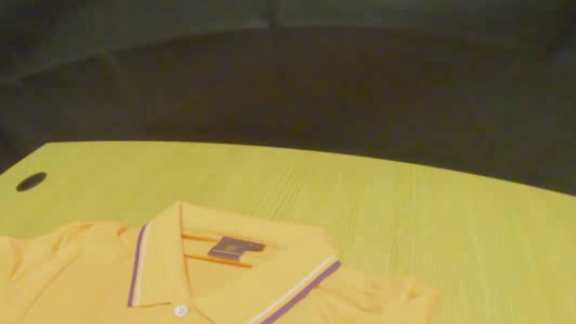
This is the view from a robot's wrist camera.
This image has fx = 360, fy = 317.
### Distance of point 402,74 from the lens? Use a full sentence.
From the viewpoint of this photo, point 402,74 is 40 cm away.

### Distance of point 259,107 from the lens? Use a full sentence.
From the viewpoint of this photo, point 259,107 is 48 cm away.

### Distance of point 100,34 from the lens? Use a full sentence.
From the viewpoint of this photo, point 100,34 is 50 cm away.

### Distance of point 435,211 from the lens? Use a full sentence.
From the viewpoint of this photo, point 435,211 is 33 cm away.

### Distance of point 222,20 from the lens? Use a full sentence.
From the viewpoint of this photo, point 222,20 is 44 cm away.

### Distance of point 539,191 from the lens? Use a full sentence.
From the viewpoint of this photo, point 539,191 is 37 cm away.

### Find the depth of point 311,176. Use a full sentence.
The estimated depth of point 311,176 from the camera is 40 cm.

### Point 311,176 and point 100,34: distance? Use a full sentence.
Point 311,176 and point 100,34 are 46 cm apart.

